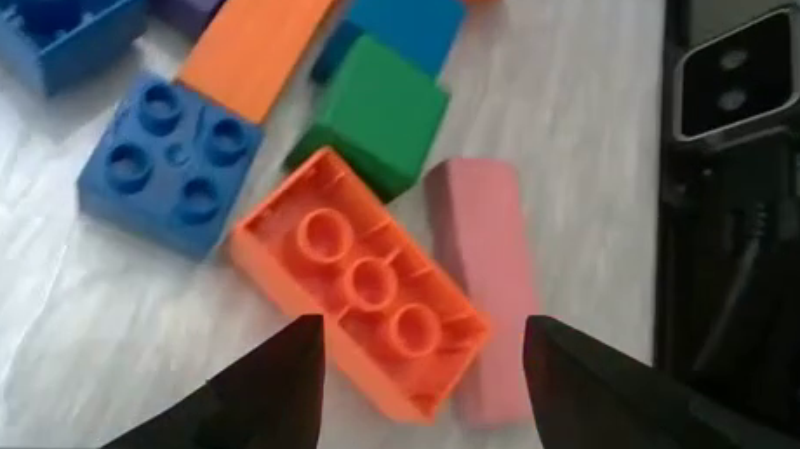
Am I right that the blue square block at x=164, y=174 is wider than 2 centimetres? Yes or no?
yes
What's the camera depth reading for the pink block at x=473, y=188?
16.7 centimetres
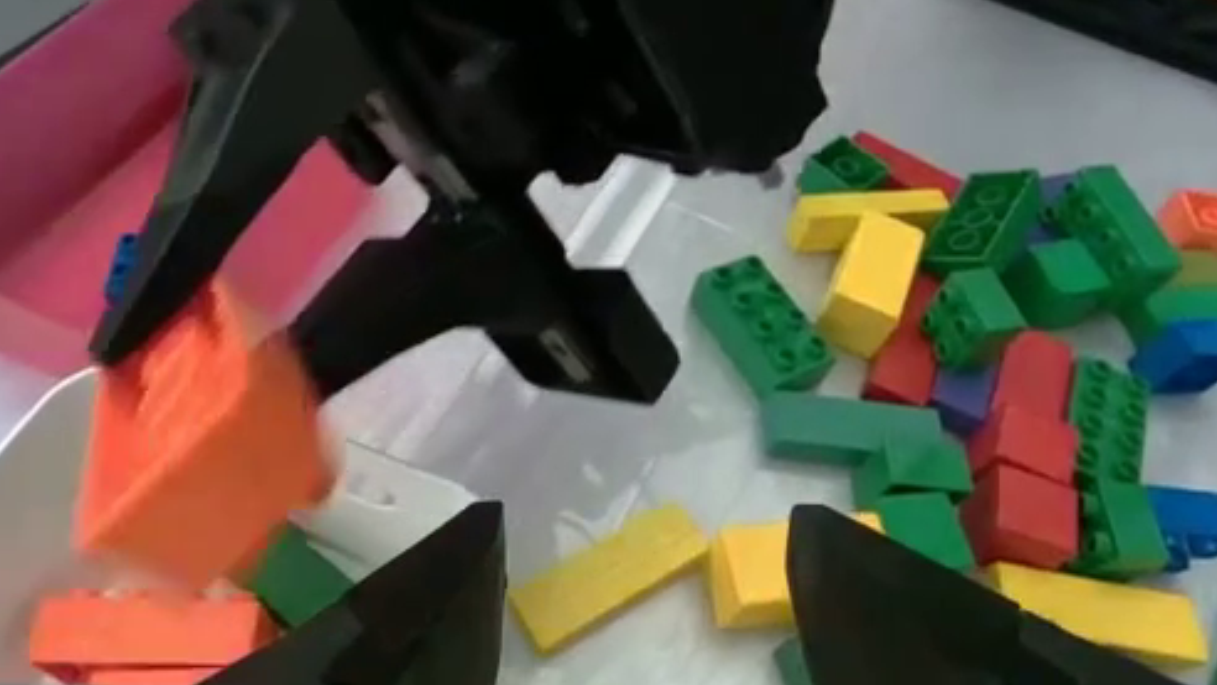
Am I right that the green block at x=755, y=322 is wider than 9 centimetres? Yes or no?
no
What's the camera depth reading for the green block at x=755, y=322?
34.1 centimetres
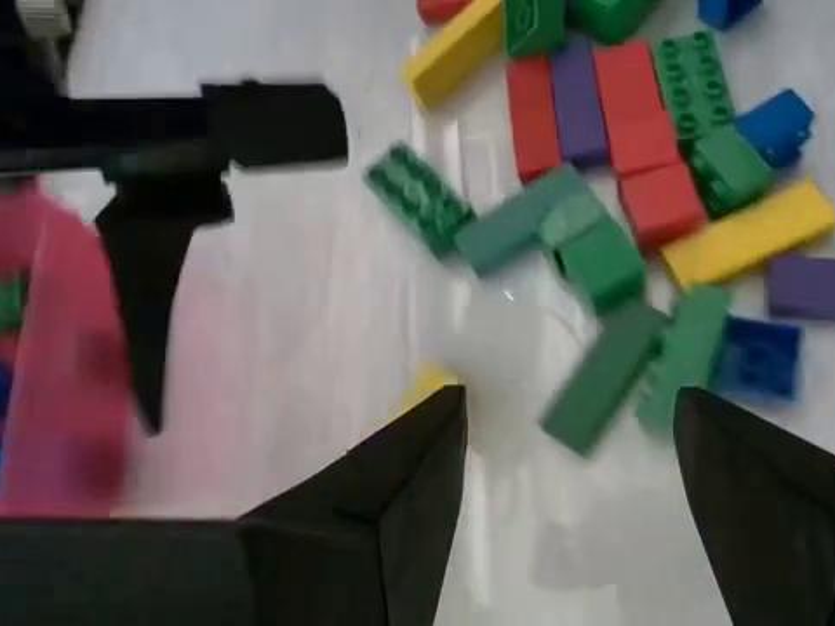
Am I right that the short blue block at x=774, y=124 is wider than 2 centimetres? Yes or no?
yes
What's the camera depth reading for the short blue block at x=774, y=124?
25.6 centimetres
